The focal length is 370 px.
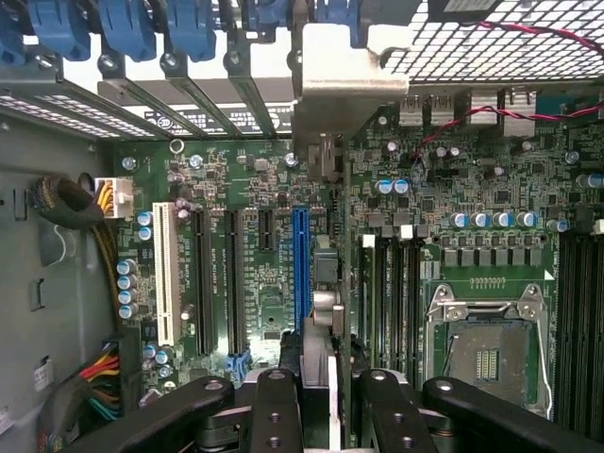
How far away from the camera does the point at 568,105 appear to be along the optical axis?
0.214 meters

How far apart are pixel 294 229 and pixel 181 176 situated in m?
0.077

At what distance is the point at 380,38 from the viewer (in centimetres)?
8.5

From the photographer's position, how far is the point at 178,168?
0.228m

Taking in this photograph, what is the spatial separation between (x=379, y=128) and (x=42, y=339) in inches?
8.33

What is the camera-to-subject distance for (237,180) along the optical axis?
0.228 meters

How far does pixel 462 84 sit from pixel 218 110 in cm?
12.3

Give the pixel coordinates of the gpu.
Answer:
[324,301]

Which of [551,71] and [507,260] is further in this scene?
[507,260]

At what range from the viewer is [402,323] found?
0.757 ft

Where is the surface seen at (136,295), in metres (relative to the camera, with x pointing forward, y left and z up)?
(0.231, 0.103, -0.041)

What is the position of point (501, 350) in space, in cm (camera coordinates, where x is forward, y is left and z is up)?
(23.0, -12.5, -7.5)

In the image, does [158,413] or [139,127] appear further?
[139,127]

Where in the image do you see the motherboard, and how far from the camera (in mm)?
[453,190], 226 mm

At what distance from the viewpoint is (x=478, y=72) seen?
0.174 m

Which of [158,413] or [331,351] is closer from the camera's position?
[158,413]

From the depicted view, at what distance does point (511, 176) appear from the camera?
0.739 feet

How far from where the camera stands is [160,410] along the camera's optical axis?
0.087m

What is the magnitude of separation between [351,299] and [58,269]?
0.163 m
